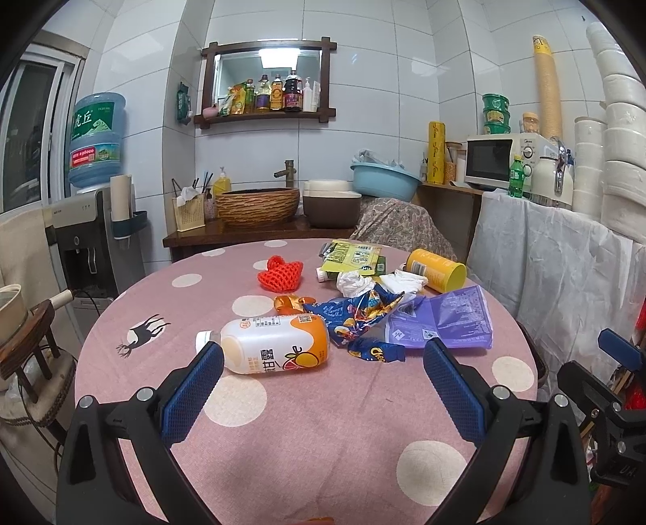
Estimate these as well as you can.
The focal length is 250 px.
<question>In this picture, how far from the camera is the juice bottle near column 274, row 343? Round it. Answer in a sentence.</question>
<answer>From where the picture was taken, the juice bottle near column 274, row 343 is about 9 inches away.</answer>
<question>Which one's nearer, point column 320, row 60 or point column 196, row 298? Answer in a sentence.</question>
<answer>Point column 320, row 60 and point column 196, row 298 differ in depth, and the closer of them is point column 196, row 298.</answer>
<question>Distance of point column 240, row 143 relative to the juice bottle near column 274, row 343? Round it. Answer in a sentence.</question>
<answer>The direct distance between the juice bottle near column 274, row 343 and point column 240, row 143 works out to 50 inches.</answer>
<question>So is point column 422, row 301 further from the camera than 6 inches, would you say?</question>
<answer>Yes</answer>
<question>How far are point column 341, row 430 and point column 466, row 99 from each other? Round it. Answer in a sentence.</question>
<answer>The Euclidean distance from point column 341, row 430 to point column 466, row 99 measures 61 inches.</answer>
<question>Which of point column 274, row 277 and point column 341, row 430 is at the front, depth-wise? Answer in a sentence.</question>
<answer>Weighing point column 274, row 277 against point column 341, row 430 for camera distance, the nearer is point column 341, row 430.</answer>
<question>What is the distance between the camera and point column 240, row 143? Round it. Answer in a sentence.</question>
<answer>The camera is separated from point column 240, row 143 by 46 inches.</answer>
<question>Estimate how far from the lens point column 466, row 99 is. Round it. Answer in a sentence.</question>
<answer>Point column 466, row 99 lies at roughly 38 inches from the camera.</answer>
